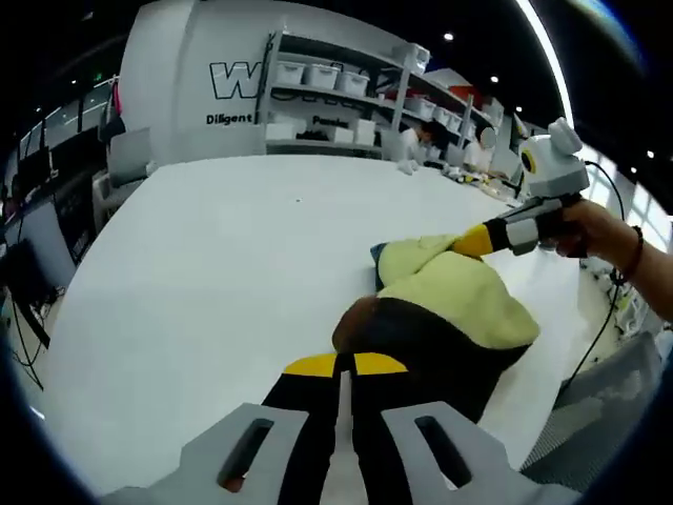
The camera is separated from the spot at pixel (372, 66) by 2084mm.
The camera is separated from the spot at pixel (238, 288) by 242mm.
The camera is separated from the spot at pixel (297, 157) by 931mm.
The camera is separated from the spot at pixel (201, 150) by 826mm.
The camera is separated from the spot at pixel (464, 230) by 517mm.
